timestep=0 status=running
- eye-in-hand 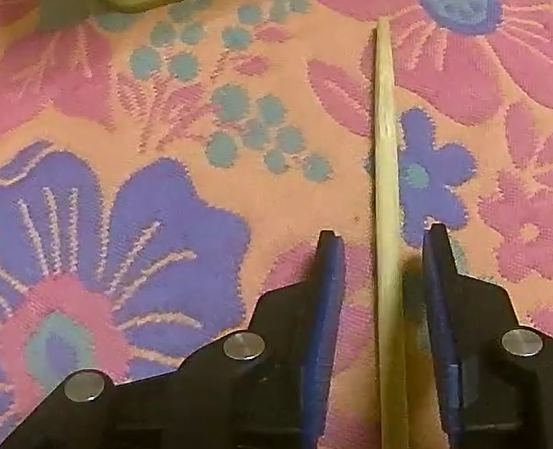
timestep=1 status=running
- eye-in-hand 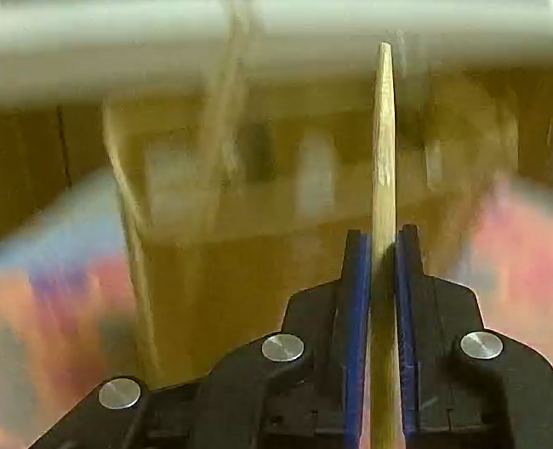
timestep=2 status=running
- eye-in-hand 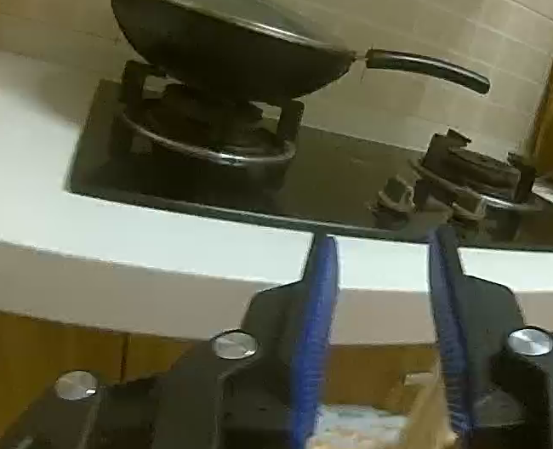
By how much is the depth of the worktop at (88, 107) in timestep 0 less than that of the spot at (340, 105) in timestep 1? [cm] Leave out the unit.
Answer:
9.5
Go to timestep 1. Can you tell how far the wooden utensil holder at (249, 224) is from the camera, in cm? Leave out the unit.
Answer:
18.4
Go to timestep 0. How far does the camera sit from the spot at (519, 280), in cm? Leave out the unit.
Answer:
13.0
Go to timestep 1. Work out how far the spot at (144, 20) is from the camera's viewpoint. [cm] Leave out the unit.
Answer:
36.8
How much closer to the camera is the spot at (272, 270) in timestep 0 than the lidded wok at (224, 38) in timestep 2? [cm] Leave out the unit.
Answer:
33.3
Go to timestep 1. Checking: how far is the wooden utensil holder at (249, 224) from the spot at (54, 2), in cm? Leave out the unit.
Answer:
31.8
